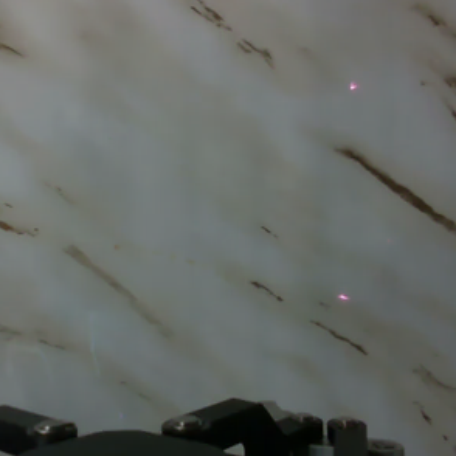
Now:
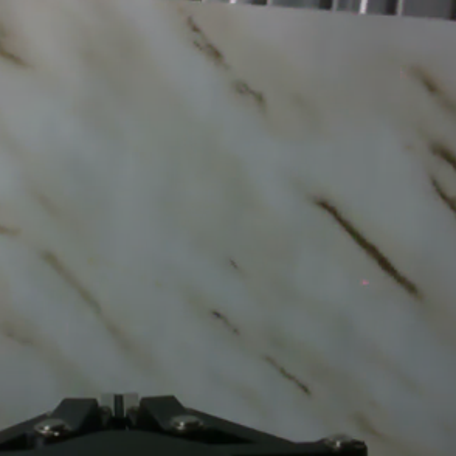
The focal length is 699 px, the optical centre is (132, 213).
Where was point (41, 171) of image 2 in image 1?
[52, 162]
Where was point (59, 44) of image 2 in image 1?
[54, 29]
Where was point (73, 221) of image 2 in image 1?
[93, 208]
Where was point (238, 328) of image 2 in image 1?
[279, 294]
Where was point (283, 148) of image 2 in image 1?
[297, 102]
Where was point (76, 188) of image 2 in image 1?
[92, 174]
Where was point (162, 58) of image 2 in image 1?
[161, 29]
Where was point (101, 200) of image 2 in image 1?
[119, 183]
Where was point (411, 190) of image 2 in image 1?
[433, 125]
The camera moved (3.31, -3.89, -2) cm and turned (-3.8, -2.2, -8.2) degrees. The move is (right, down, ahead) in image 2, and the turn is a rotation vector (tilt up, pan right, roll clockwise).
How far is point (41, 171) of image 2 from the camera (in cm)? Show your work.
Match in image 1: (52, 162)
Lens distortion: small
Without the rotation = (52, 162) rotated by (3.8, 2.2, 8.2) degrees = (90, 106)
Disparity in y = 106 - 171 = -65 px
Pixels from centre = 106 - 213 = -107 px
Depth = (focal length * move down - pixels from centre * move ahead) / disparity = (699 * (-3.89) - (-107) * (-2)) / (-65) = (-2719.11 - 214) / (-65) = -2933.11 / (-65) = 45.1 cm
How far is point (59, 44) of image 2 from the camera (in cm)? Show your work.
Match in image 1: (54, 29)
Lens distortion: small
Without the rotation = (54, 29) rotated by (3.8, 2.2, 8.2) degrees = (110, -28)
Disparity in y = -28 - 44 = -72 px
Pixels from centre = -28 - 213 = -241 px
Depth = (focal length * move down - pixels from centre * move ahead) / disparity = (699 * (-3.89) - (-241) * (-2)) / (-72) = (-2719.11 - 482) / (-72) = -3201.11 / (-72) = 44.5 cm
